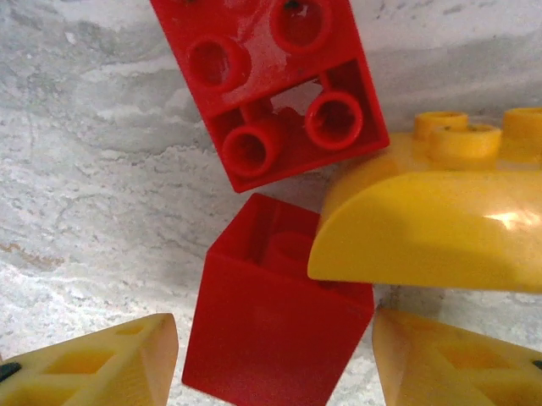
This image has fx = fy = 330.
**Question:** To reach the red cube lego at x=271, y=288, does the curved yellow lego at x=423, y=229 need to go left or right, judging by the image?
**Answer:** Left.

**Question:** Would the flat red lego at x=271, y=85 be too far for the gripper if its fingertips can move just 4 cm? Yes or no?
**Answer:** Yes.

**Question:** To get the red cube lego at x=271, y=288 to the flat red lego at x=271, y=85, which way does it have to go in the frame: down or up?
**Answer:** Up.

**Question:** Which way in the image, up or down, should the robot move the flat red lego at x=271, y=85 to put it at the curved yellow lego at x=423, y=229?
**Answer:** Down.

